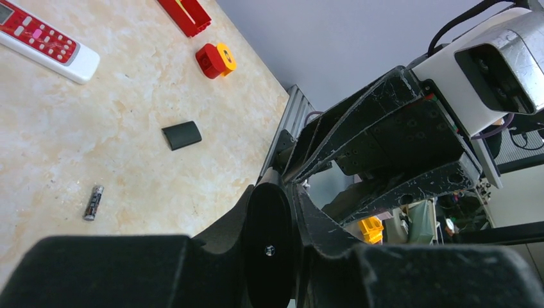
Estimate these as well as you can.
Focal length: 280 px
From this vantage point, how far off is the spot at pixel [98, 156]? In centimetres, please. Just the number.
35.7
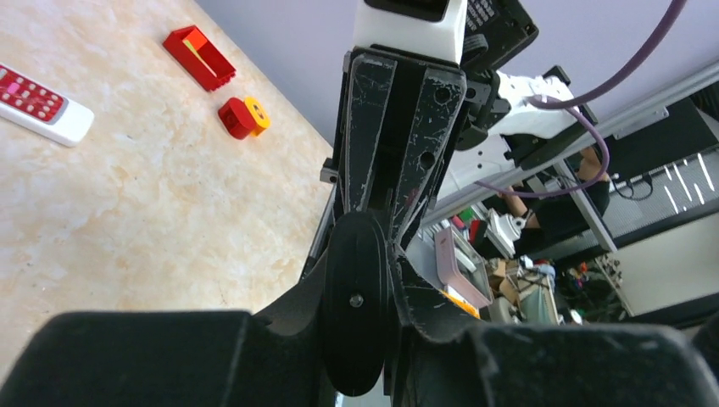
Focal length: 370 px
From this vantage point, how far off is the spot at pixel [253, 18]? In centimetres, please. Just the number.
76.7
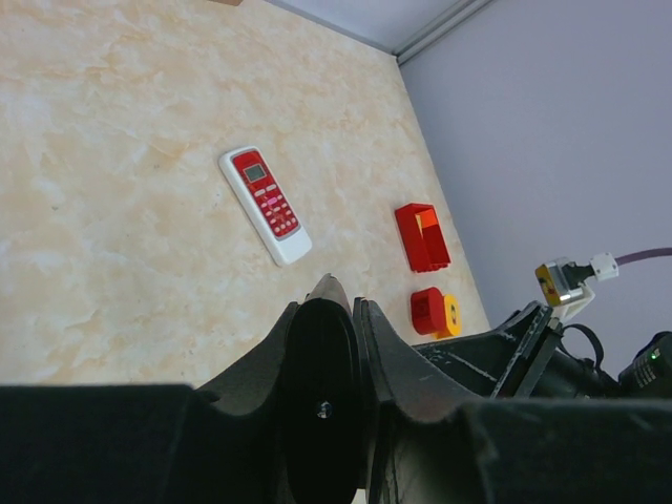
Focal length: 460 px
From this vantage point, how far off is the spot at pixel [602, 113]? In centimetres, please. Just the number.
71.4
